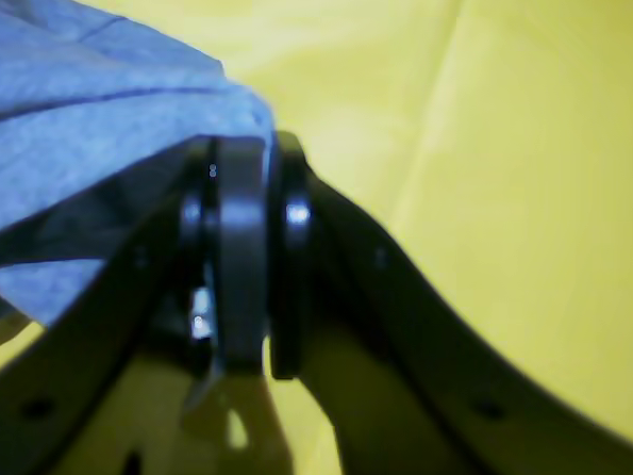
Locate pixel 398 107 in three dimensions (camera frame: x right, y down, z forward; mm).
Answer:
(41, -67, 299)

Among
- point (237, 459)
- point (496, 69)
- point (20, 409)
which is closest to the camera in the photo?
point (20, 409)

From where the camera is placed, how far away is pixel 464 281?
297mm

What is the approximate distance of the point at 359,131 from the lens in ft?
0.942

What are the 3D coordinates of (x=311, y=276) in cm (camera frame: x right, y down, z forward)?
(-0.1, 0.6, 9.3)

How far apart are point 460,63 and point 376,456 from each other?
11.00 inches

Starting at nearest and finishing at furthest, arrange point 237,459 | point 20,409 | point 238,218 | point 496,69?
point 20,409 → point 238,218 → point 237,459 → point 496,69

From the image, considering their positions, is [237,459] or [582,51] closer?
[237,459]

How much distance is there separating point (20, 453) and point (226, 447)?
198mm

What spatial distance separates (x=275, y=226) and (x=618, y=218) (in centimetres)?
30.5

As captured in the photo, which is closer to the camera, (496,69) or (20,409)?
(20,409)

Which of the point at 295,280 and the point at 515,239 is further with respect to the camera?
the point at 515,239

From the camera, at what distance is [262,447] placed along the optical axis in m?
0.243

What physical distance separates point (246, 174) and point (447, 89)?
241 millimetres

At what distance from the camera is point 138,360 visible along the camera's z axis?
6.9 centimetres

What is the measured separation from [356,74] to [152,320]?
0.795ft

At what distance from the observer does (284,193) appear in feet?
0.319

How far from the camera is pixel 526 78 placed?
1.106 ft

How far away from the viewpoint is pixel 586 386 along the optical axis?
12.44 inches

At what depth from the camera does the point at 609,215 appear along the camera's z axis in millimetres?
343

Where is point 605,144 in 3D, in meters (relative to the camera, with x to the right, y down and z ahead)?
(0.165, -0.055, 0.352)

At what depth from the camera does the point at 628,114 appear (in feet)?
1.195

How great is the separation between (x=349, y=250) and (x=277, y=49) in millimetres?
214
